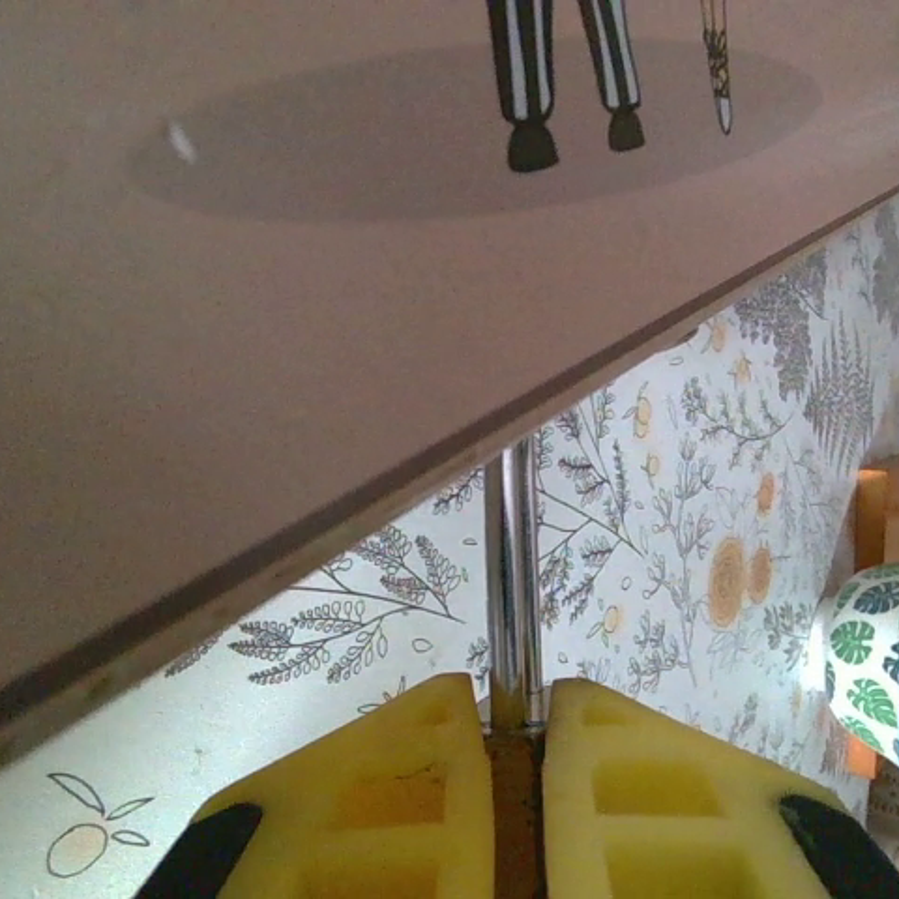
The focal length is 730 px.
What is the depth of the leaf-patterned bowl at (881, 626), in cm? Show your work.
Real span ≈ 9.7 cm
Edge pixels: (879, 566), (879, 753)
Span in pixels = 753 - 566 = 187 px
Distance = focal length * real span / span in pixels = 730 * 9.7 / 187 = 37.9 cm
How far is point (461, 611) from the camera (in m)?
0.18
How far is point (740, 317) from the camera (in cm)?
30.9
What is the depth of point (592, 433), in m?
0.22
